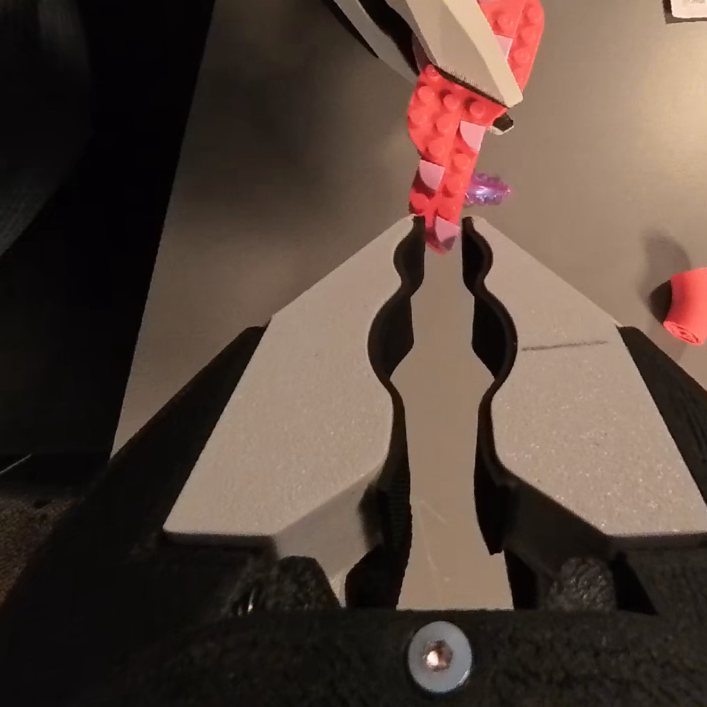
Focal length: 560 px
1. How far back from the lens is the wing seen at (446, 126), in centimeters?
15.2
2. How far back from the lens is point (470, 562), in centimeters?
21.1
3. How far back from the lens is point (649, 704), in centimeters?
4.8
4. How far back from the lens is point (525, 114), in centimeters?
21.4
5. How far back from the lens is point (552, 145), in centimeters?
21.1
